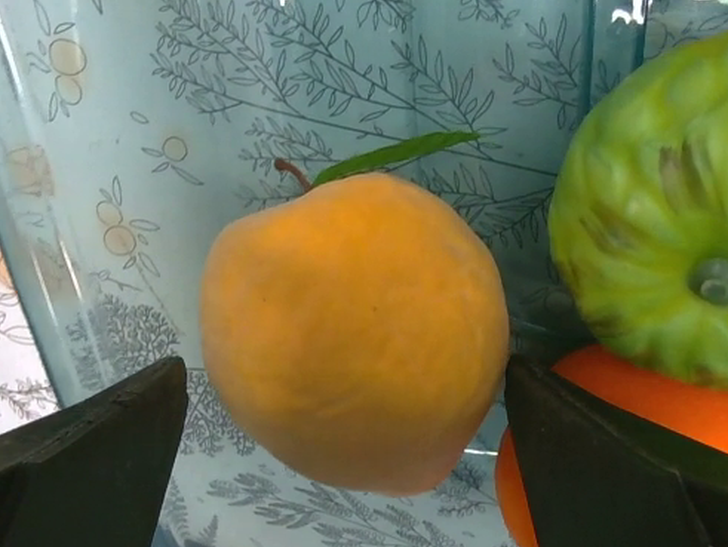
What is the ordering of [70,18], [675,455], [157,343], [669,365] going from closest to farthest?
[675,455], [669,365], [70,18], [157,343]

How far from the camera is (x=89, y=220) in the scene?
0.203 m

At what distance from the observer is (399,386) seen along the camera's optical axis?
0.119 m

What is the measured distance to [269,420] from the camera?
0.124 m

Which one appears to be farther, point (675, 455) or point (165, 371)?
point (165, 371)

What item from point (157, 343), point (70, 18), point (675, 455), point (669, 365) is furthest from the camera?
point (157, 343)

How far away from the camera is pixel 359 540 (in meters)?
0.240

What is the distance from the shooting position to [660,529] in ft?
0.245

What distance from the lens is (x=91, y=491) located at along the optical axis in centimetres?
9.3

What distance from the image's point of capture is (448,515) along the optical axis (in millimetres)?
225

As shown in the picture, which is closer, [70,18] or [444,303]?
[444,303]

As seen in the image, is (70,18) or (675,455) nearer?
(675,455)

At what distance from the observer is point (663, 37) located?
0.152 m

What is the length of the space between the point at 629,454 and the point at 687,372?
3.6 centimetres

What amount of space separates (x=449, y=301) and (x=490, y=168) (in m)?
0.063

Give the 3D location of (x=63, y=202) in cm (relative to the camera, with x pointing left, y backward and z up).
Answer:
(10.6, -20.3, 2.5)

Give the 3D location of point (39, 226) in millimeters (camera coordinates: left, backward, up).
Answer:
(118, -208, 17)

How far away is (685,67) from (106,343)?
0.208 meters

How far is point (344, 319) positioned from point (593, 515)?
0.056 meters

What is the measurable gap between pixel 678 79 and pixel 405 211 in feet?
0.183

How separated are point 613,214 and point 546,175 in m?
0.068

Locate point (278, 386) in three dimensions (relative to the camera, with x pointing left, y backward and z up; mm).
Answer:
(18, -120, -23)

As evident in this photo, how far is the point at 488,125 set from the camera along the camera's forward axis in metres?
0.167
